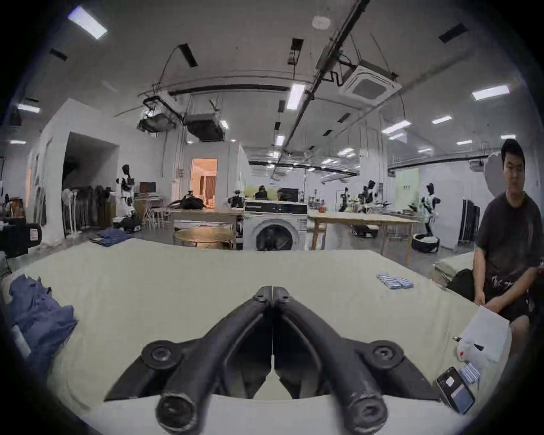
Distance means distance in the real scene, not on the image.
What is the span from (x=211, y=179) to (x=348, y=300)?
6656 mm

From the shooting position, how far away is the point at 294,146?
8117mm

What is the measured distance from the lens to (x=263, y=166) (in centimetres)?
808.6

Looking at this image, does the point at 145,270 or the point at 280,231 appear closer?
the point at 145,270

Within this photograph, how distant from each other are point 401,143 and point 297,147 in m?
5.647

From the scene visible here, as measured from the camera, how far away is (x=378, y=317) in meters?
0.346

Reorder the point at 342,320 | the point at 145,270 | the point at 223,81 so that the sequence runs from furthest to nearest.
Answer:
1. the point at 223,81
2. the point at 145,270
3. the point at 342,320

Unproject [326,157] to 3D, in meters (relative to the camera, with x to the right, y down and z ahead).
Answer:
(3.016, -3.303, 8.184)

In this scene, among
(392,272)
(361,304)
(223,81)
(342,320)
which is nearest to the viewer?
(342,320)

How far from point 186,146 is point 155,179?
1.906m

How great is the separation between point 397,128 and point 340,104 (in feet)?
9.954

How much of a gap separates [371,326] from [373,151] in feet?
23.853

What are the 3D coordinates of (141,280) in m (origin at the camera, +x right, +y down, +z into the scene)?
(-0.480, 0.232, 0.437)

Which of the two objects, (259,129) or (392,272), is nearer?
(392,272)

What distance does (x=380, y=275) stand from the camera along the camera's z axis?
60.9 cm

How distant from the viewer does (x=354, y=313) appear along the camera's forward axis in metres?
0.383

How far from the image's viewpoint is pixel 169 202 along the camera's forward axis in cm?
525.7

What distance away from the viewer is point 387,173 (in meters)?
5.590

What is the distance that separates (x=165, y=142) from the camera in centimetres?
495.7

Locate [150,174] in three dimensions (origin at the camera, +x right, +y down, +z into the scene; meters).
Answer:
(-4.432, -1.578, 4.682)

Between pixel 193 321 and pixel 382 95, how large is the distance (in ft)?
13.921

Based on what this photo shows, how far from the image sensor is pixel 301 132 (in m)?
7.970

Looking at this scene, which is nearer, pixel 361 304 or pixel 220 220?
pixel 361 304
